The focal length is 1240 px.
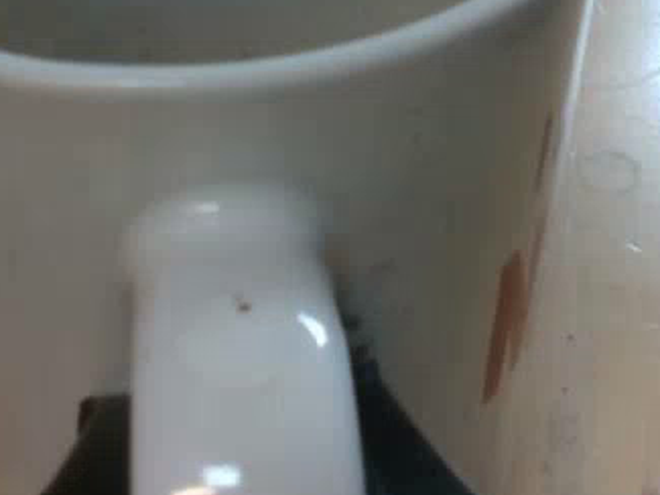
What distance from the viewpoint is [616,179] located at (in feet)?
0.817

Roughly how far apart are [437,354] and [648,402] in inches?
3.43

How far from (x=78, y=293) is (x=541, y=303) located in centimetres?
12.8

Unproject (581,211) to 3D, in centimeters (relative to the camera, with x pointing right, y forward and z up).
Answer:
(4.8, 24.2, 0.7)

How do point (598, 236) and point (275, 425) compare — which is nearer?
point (275, 425)

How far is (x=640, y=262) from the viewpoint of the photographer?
0.764 feet

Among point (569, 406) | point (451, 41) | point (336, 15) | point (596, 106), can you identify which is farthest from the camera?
point (596, 106)

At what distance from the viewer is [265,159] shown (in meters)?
0.102

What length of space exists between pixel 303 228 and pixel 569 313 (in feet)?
0.428

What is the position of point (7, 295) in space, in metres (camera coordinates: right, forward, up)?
(-0.031, 0.116, -0.005)

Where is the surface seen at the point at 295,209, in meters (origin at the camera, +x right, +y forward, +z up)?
(-0.003, 0.103, 0.003)

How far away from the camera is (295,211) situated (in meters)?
0.103

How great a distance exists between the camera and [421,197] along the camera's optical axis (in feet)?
0.370

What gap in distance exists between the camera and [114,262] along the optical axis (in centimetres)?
10.8

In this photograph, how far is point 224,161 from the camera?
0.101 m

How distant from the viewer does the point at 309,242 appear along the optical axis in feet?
0.332

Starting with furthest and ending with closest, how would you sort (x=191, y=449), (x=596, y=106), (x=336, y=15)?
(x=596, y=106) > (x=336, y=15) > (x=191, y=449)

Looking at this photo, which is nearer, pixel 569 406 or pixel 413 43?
pixel 413 43

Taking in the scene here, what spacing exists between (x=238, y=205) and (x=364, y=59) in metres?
0.016

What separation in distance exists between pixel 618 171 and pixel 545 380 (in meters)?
0.058

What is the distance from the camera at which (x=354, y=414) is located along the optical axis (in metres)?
0.090

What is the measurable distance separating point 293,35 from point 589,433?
0.082 metres
